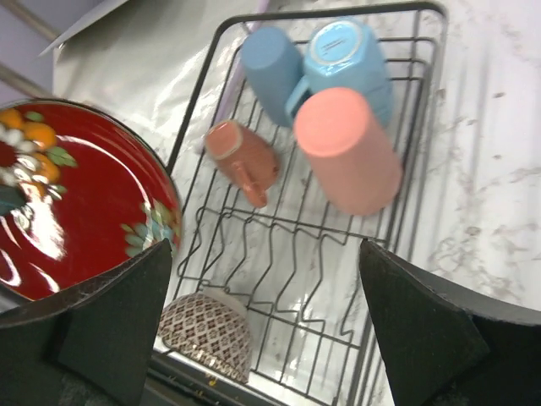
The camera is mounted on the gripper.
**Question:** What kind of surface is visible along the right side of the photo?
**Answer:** A white, marble-patterned surface

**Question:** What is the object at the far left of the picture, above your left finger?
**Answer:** A glossy red dish with a floral design

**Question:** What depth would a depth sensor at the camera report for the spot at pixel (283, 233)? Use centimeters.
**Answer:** 41.1

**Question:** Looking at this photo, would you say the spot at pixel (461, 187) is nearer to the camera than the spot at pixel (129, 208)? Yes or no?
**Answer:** no

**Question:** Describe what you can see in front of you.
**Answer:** A dark wire dish rack holds several upside-down cups in blue, pink and reddish-brown, with a dark patterned, rounded item near its lower end. A shiny red dish with painted flowers and leaves is at the left, and two dark gripper fingers reach in from the bottom. A pale marble-patterned surface is on the right.

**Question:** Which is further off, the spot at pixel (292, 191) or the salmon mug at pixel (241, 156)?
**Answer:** spot at pixel (292, 191)

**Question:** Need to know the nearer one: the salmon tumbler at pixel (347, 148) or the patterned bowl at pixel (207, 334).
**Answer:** salmon tumbler

